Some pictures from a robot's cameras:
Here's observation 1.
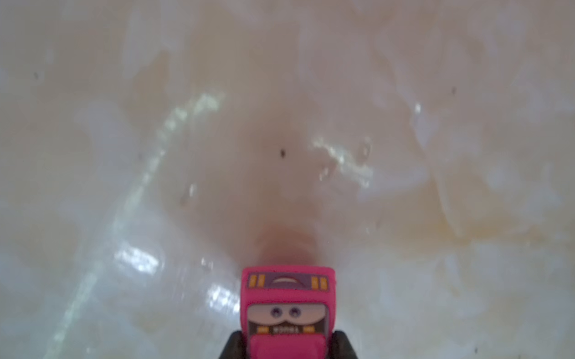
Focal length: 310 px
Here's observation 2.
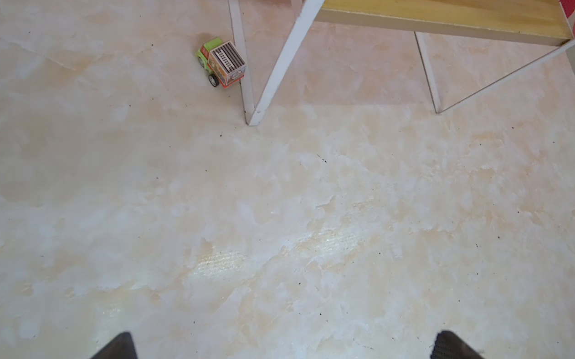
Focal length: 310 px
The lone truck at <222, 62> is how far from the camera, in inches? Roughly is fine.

Around 12 inches.

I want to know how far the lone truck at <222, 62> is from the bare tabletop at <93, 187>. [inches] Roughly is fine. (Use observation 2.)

Somewhere around 6 inches.

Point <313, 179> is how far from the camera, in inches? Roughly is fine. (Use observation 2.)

Looks like 14 inches.

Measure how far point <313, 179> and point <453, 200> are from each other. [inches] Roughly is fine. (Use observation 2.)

Somewhere around 8 inches.

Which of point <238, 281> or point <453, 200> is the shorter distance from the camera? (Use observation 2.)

It looks like point <238, 281> is nearer.

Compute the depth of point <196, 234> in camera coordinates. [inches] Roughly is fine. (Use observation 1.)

About 4 inches.

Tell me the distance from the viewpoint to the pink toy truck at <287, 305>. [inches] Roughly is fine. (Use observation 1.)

Around 3 inches.

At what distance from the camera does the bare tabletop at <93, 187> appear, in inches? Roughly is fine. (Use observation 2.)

It's 10 inches away.

